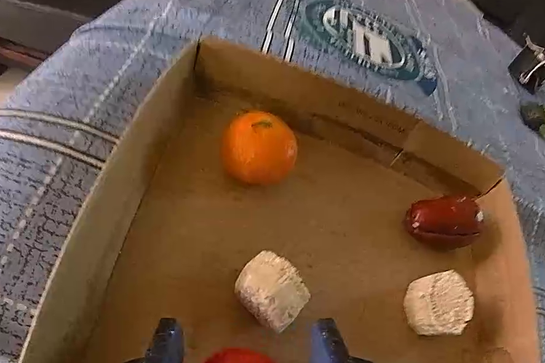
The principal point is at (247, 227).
Operator: What is the position of the round emblem in centimetres, measured from the camera along the axes x right, y down, z forward?
Robot: (10.5, -16.9, 29.5)
Operator: Write the position of the pale cylindrical chunk relative to the camera as x, y, z, in centimetres, using the axes x right, y down, z forward.
Robot: (0.8, 2.0, 12.7)
